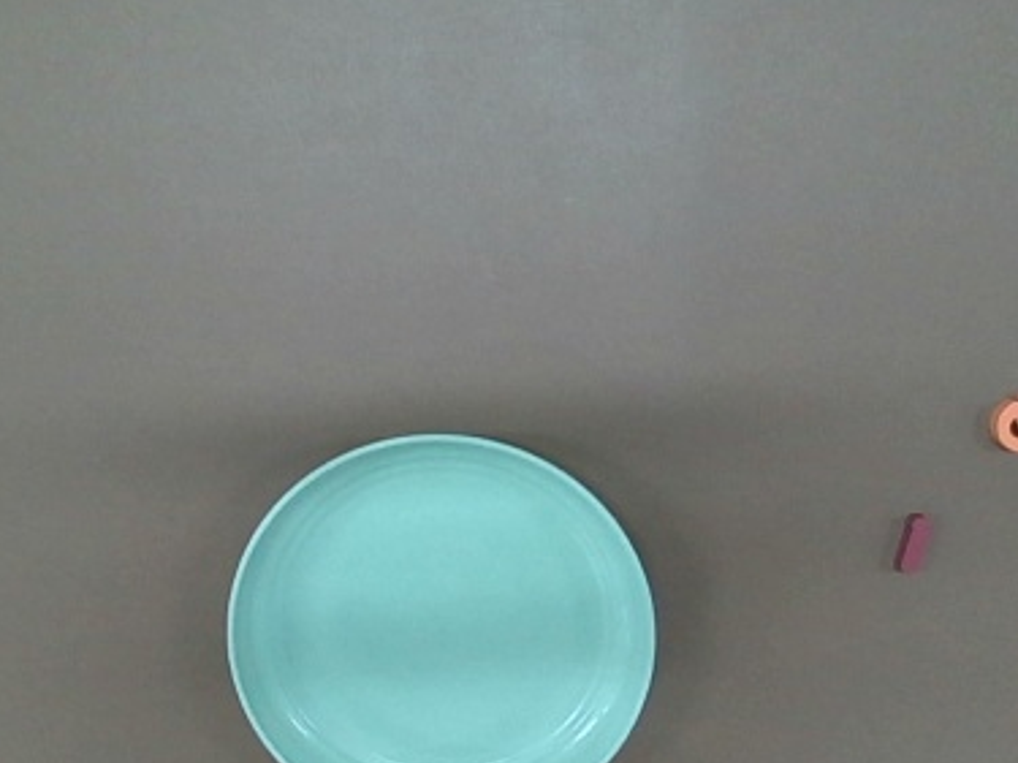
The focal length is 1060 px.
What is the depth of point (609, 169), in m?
0.451
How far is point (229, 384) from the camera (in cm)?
48.0
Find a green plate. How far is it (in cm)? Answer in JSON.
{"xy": [441, 615], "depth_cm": 50.3}
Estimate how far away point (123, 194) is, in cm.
45.9
